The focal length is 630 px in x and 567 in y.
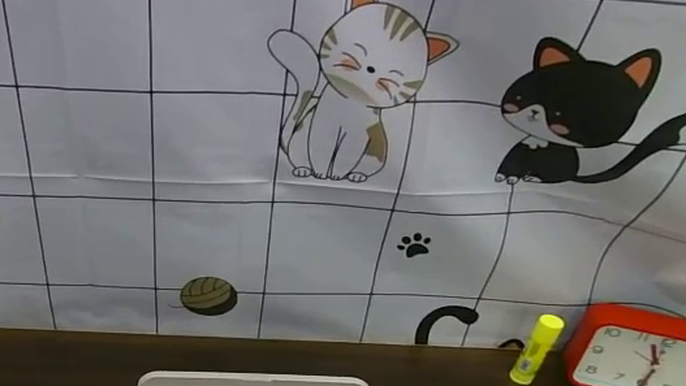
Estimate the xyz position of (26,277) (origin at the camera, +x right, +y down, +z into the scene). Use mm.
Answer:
(-336, 97, 617)

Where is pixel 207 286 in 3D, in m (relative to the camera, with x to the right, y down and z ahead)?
(-0.145, 0.112, 0.660)

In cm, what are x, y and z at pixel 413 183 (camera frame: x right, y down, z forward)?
(6.5, -0.8, 63.4)

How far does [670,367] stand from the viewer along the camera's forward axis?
27.52 inches

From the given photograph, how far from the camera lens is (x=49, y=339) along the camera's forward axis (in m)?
0.641

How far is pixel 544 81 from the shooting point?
0.584 m

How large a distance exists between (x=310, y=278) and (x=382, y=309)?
0.099 meters

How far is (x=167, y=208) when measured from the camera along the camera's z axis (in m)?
0.610

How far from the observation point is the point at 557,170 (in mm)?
658

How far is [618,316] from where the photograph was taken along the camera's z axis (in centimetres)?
69.4

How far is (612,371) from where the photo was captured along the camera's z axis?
0.710 metres

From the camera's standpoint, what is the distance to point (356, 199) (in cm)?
63.6

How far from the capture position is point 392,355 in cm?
73.8
